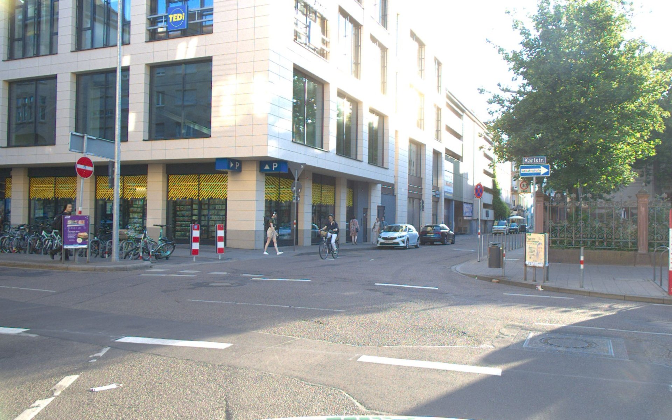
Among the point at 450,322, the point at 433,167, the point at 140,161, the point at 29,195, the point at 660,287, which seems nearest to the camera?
the point at 450,322

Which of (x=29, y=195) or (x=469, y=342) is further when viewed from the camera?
(x=29, y=195)

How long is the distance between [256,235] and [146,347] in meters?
18.5

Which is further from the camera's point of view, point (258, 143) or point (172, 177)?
point (172, 177)

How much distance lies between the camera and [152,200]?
27609mm

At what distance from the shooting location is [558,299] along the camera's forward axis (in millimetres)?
12899

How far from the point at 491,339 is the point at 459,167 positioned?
2417 inches

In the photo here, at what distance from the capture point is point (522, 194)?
26.8m

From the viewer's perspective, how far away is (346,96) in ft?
103

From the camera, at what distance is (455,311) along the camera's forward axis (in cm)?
981

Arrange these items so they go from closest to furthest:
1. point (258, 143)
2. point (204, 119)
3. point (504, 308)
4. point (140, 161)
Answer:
1. point (504, 308)
2. point (258, 143)
3. point (140, 161)
4. point (204, 119)

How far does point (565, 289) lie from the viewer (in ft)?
47.3

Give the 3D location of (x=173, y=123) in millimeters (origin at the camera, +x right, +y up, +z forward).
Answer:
(-15815, 7415, 53122)

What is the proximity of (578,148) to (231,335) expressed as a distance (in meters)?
16.9

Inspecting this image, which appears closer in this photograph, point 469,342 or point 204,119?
point 469,342

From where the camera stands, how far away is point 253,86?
23920 millimetres

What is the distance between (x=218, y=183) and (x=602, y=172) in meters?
16.4

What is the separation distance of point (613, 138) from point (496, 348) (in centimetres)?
1549

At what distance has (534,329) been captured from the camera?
27.3ft

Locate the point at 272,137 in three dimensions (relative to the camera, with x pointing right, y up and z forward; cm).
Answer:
(-290, 279, 2379)

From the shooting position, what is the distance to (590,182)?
2095cm

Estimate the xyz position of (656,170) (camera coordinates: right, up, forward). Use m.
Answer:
(32.09, 3.45, 57.52)

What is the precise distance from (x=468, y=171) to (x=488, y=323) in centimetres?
6573
